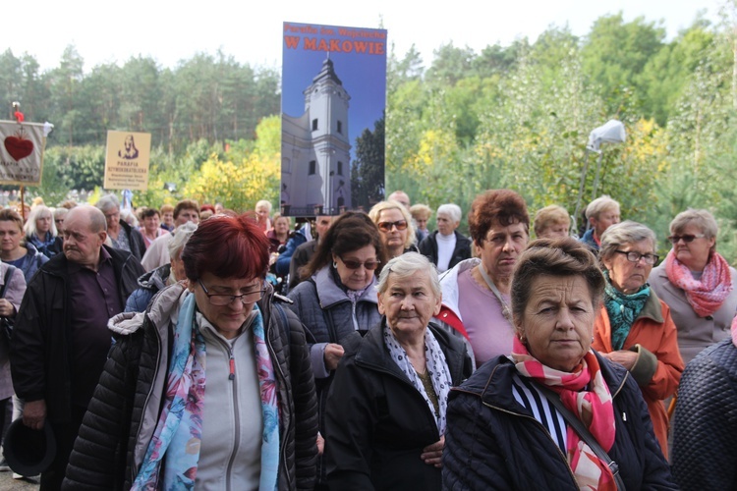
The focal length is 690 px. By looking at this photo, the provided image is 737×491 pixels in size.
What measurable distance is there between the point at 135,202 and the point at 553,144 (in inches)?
812

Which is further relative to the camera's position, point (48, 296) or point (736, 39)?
point (736, 39)

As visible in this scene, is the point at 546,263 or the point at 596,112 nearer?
the point at 546,263

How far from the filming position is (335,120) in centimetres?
649

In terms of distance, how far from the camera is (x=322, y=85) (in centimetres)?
662

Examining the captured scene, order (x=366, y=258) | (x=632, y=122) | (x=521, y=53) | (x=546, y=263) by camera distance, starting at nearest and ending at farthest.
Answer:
(x=546, y=263)
(x=366, y=258)
(x=632, y=122)
(x=521, y=53)

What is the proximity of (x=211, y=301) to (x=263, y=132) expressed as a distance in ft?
228

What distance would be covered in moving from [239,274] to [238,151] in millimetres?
59120

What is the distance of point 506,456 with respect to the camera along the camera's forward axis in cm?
201

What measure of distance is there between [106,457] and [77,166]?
7085 centimetres

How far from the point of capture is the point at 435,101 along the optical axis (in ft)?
132

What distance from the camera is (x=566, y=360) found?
216 centimetres

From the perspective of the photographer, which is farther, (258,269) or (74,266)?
(74,266)

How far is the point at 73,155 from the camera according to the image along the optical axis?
69.3m

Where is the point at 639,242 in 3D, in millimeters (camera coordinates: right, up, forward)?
(1488, 19, 3809)

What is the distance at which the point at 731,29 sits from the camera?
27391 mm

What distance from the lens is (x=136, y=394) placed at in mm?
2473

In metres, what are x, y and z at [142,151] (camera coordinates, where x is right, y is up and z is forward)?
(-5.02, 2.09, 15.41)

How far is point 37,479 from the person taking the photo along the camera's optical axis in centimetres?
586

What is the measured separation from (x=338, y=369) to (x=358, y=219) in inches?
52.8

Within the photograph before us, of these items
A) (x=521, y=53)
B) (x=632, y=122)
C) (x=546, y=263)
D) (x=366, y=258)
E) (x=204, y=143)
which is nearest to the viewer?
(x=546, y=263)

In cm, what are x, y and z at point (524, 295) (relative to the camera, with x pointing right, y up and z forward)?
(52, -16, 230)

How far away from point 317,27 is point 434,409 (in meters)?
4.50
